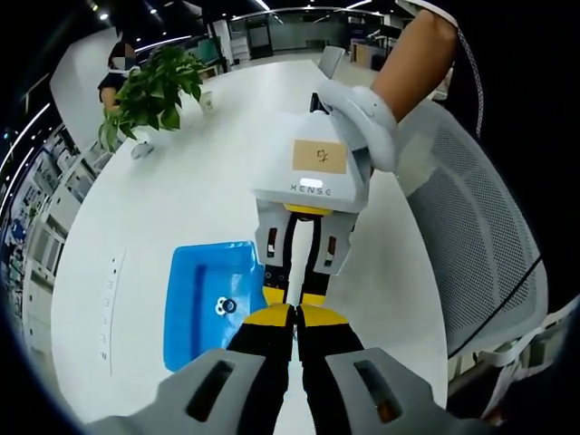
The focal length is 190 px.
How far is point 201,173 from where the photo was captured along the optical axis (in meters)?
0.392

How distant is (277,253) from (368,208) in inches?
7.63

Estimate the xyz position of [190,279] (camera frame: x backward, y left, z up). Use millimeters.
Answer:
(-237, 148, -88)

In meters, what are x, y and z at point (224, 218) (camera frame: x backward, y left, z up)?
(-0.311, 0.118, -0.001)

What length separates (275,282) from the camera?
0.166 metres

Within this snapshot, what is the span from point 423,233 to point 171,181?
571mm

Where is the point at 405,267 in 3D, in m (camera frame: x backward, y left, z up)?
(-0.231, -0.158, -0.070)

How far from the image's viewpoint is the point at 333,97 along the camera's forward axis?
8.3 centimetres

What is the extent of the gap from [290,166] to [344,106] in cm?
4.2

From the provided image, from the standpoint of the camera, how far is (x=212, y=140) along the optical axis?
0.473 m

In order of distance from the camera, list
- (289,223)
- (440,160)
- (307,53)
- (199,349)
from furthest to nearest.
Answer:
1. (307,53)
2. (440,160)
3. (199,349)
4. (289,223)

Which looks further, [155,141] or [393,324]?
[155,141]

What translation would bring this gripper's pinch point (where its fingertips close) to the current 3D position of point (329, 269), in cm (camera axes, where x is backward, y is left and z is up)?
(-4.5, -2.8, 1.4)

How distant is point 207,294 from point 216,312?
31 millimetres

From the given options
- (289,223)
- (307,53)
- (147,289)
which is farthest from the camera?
(307,53)

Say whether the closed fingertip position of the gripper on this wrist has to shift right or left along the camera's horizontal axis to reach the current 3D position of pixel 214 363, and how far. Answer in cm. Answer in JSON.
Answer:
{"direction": "left", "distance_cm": 3.0}

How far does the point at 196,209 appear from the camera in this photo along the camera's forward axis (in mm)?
330

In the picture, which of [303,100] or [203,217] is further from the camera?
[303,100]

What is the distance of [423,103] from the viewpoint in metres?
0.257

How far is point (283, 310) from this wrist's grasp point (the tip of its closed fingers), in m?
0.015

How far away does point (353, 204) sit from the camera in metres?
0.092

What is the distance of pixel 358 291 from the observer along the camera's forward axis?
224mm

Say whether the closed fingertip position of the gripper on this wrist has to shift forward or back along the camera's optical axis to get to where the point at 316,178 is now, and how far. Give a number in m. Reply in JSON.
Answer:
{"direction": "back", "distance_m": 0.028}

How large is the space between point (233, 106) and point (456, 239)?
0.783 m

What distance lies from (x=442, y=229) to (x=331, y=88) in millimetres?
311

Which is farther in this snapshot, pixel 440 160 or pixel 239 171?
pixel 239 171

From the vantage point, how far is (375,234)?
26.7 cm
